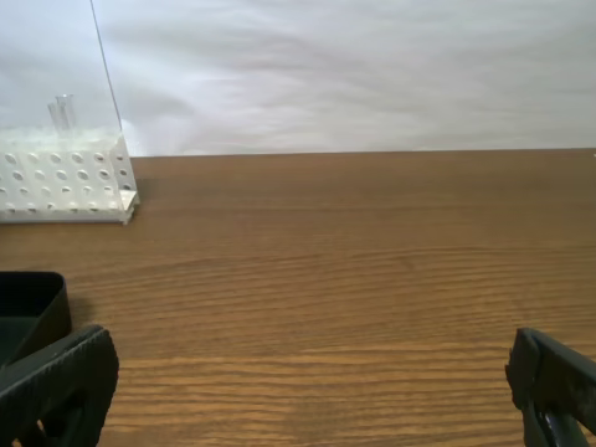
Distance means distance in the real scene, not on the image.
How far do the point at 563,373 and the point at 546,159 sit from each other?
0.640 meters

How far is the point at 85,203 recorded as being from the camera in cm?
45.5

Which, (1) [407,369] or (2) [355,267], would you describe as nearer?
(1) [407,369]

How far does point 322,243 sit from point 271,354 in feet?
0.495

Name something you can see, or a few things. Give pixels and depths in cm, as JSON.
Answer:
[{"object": "brown wood-grain tabletop", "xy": [388, 273], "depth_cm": 38.6}, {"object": "white perforated plastic rack", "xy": [40, 184], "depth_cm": 44.1}]

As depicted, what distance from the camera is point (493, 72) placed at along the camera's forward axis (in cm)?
57.3

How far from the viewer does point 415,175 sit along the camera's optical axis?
22.27 inches

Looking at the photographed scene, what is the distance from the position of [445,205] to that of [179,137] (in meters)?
0.389

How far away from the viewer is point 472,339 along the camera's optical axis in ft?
1.038

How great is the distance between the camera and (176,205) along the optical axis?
50.1 centimetres

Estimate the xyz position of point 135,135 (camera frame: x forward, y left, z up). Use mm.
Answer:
(606, 238, 129)

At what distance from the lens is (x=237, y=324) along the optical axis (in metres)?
0.334

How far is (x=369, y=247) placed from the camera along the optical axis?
42.1 cm

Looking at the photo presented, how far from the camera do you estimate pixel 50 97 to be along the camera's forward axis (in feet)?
1.878

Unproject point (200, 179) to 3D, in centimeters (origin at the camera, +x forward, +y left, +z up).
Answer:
(55.8, 13.2, 6.0)

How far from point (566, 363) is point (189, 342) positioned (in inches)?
11.23

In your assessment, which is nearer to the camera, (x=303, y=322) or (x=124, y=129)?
(x=303, y=322)
